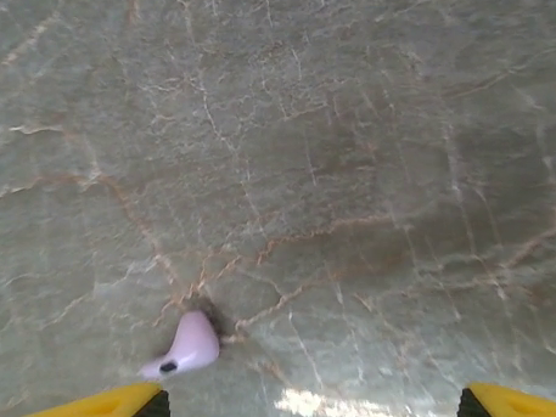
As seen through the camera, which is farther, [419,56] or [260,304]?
[260,304]

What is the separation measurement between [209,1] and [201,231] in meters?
0.067

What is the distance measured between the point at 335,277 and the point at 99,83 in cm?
9.9

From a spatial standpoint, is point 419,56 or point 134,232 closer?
point 419,56

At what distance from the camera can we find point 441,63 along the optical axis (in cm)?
11.6

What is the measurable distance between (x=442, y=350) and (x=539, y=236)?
0.038m

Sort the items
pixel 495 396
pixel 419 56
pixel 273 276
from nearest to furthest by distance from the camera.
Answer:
pixel 495 396
pixel 419 56
pixel 273 276

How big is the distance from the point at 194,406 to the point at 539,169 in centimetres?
12.4

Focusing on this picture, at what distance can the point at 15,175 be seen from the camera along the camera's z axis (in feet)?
0.584

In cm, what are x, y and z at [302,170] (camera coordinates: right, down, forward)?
(0.7, -1.0, 13.3)

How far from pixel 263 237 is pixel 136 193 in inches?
1.83

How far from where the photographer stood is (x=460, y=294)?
11.8cm

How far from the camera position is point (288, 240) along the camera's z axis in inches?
5.36

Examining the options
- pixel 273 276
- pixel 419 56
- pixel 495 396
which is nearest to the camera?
pixel 495 396

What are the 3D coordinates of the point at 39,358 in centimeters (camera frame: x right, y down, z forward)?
(-8.9, 5.6, 18.1)

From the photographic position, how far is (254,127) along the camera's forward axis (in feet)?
0.452

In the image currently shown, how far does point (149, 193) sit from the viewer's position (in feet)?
0.507

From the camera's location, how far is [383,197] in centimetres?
12.4

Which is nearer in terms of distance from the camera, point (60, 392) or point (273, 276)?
point (273, 276)

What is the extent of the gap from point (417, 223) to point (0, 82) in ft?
0.505

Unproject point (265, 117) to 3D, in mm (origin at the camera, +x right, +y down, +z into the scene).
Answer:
(-3, -26, 136)

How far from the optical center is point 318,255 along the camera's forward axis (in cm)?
13.3

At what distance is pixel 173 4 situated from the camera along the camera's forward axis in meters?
0.146
